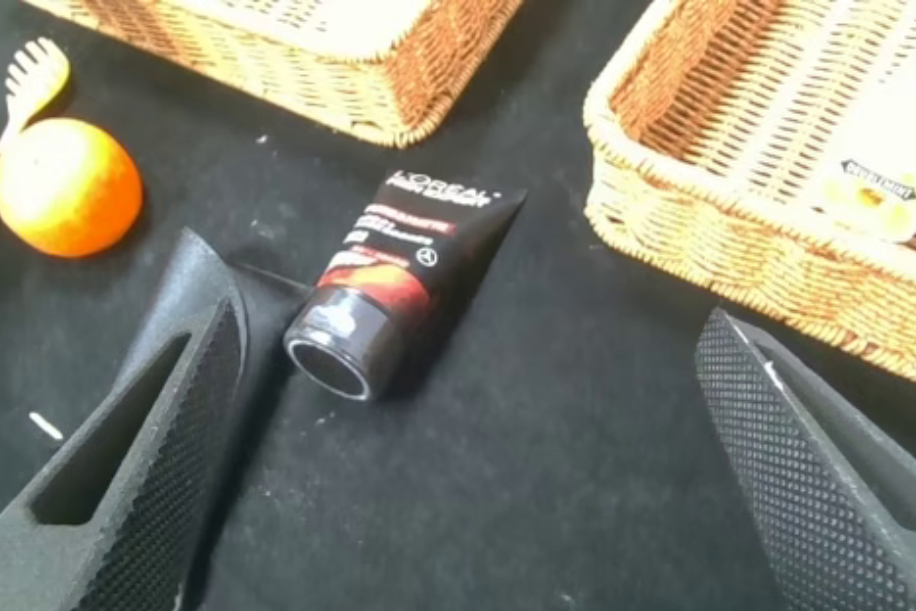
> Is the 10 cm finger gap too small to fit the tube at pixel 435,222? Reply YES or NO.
NO
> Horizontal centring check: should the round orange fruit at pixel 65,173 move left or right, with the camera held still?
right
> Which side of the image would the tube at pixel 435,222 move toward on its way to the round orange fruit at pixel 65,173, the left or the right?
left
